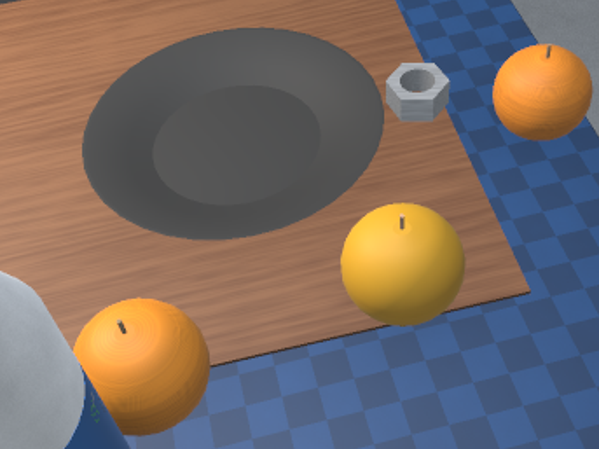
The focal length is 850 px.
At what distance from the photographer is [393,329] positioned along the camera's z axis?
0.495 metres

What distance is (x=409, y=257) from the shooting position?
44.7cm

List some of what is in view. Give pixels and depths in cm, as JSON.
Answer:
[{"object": "nut", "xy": [418, 82], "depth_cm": 61.5}, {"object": "plate", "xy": [233, 133], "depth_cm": 60.7}]

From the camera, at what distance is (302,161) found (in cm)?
58.2

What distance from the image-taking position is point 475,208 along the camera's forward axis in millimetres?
544

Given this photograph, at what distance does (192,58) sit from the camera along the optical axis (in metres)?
0.647
